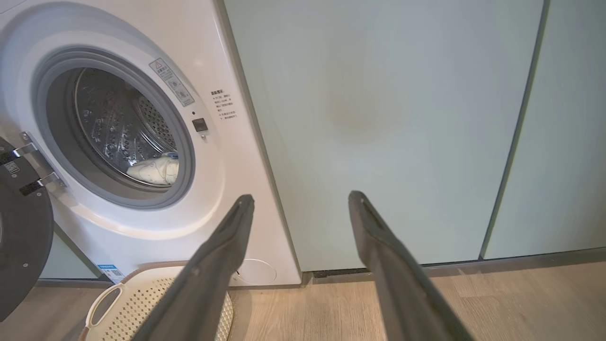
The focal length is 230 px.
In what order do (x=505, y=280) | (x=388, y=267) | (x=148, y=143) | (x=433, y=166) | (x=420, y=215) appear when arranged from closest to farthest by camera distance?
(x=388, y=267), (x=433, y=166), (x=420, y=215), (x=505, y=280), (x=148, y=143)

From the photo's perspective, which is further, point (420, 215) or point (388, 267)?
point (420, 215)

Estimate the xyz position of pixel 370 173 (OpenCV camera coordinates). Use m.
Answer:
(0.126, 0.007, 0.421)

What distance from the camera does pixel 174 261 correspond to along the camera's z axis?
593mm

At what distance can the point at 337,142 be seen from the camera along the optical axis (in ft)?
1.291

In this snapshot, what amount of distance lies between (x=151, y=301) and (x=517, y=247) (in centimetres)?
90.7

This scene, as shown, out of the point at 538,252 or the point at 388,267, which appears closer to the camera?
the point at 388,267

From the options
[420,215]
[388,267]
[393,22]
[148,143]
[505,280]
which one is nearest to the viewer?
[388,267]

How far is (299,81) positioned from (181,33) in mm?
179

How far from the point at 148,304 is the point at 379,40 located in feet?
2.631

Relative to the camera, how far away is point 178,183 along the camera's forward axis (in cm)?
48.1

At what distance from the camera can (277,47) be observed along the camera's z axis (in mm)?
323

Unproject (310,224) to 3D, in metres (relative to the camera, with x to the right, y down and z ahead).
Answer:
(0.019, 0.116, 0.495)

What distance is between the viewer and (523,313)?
1.555ft

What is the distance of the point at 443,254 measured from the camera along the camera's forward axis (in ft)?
1.687

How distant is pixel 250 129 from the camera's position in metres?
0.390

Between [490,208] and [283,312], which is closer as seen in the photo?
[490,208]

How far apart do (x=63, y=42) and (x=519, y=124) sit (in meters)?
0.741

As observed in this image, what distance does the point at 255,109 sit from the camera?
37.1 cm

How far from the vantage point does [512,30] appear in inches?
11.26

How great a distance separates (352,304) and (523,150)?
0.482 meters

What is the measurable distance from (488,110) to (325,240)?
1.248 ft

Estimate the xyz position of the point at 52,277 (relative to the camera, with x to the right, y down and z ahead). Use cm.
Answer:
(-80.2, 34.6, 69.6)
